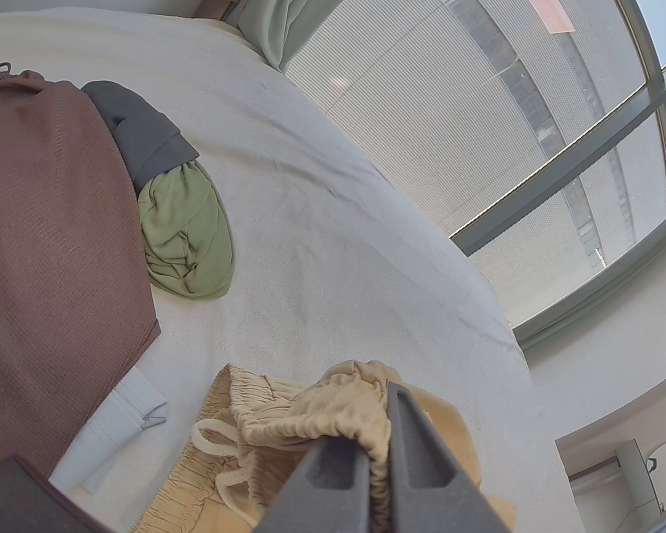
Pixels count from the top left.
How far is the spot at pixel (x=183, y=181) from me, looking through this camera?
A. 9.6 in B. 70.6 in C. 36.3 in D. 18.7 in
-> A
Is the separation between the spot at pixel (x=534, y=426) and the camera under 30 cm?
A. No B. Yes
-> A
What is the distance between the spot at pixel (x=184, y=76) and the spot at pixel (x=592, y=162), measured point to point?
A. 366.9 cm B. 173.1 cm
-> B
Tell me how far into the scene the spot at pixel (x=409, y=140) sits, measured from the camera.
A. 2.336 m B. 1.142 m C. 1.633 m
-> B
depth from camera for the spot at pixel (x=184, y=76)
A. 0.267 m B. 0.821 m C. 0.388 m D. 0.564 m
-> C
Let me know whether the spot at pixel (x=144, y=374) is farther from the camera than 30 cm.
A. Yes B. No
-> B
